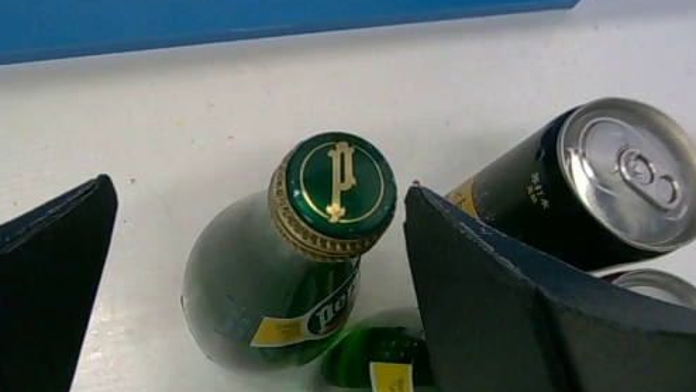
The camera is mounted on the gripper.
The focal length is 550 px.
Operator: Along the approach direction, how far is the dark can near [606, 189] past the fingertips (centimeters)? Format: JSON
Robot: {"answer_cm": 1.8}
Operator: The dark can near [606, 189], left of the hand or right of it? Format: JSON
Robot: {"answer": "right"}
Operator: Which way, and how far, should the hand shift sideways to be centered on the green bottle near [274, 264] (centimeters)? Format: JSON Positive means right.
Robot: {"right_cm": 0.5}
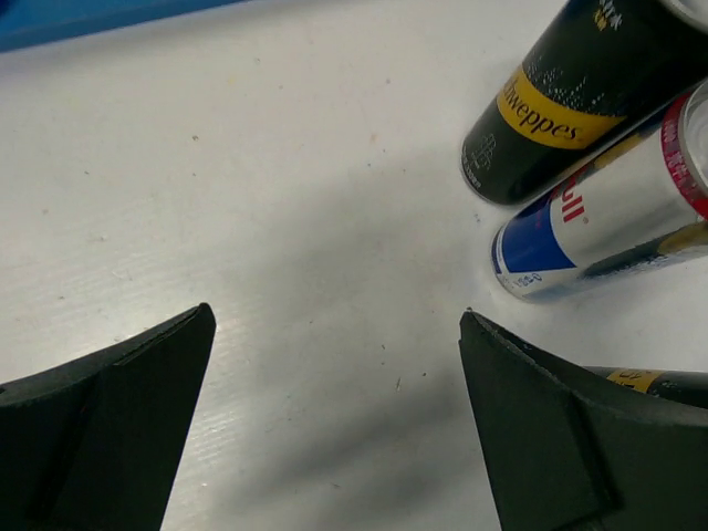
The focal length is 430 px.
Operator: Along the approach direction, how far is the dark can near [613, 60] past the fingertips (centimeters)? Format: JSON
Robot: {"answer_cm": 6.3}
Operator: The dark can near [613, 60], left of the hand or right of it? Format: JSON
Robot: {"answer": "right"}
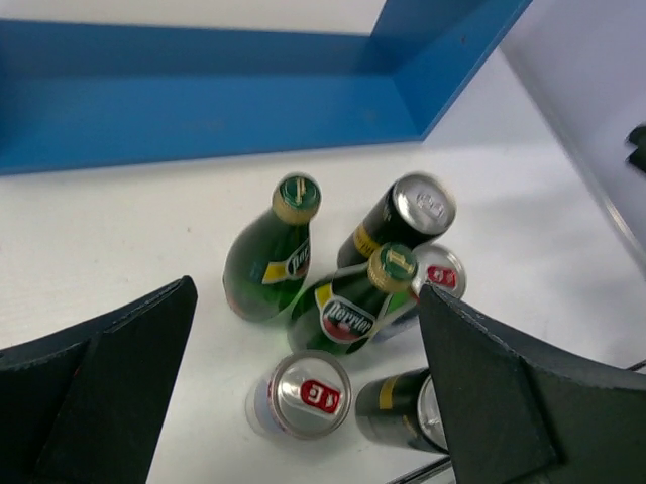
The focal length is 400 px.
Operator: Along the approach direction, how far is the green bottle near [267, 259] past the fingertips (centimeters)? Format: JSON
Robot: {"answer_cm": 8.4}
Operator: The green bottle near [267, 259], left of the hand or right of it? Format: JSON
Robot: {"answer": "left"}
